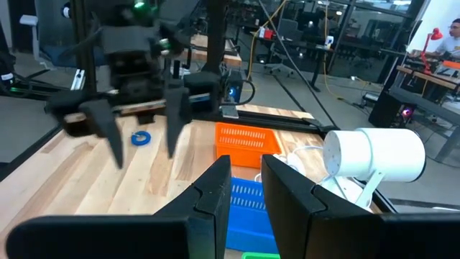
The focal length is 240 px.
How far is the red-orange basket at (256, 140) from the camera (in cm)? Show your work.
Real span ≈ 16.3 cm
Edge pixels: (215, 142), (280, 151)
Span in pixels = √((280 − 215)² + (151 − 142)²) = 66 px
Distance from the camera = focal length × real span / span in pixels = 240 × 16.3 / 66 = 59.3 cm
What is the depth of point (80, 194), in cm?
40.0
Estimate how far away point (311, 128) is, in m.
0.781
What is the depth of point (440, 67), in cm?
294.3
